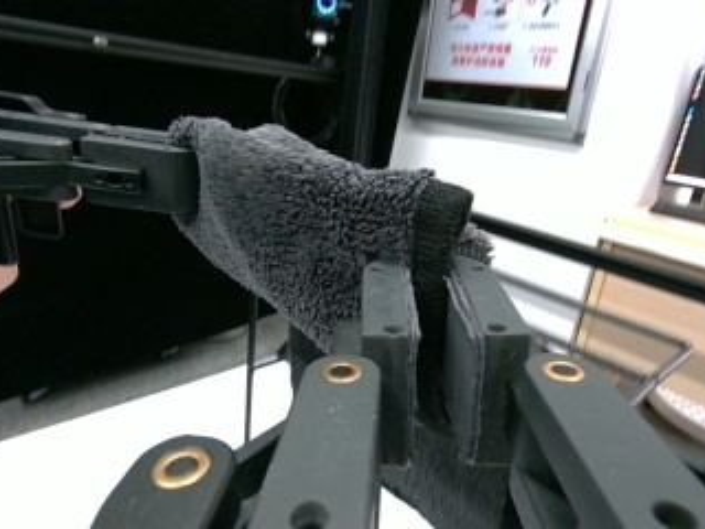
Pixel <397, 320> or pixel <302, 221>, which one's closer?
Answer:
pixel <397, 320>
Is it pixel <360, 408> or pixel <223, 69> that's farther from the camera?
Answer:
pixel <223, 69>
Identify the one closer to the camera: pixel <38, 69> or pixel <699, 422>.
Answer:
pixel <38, 69>
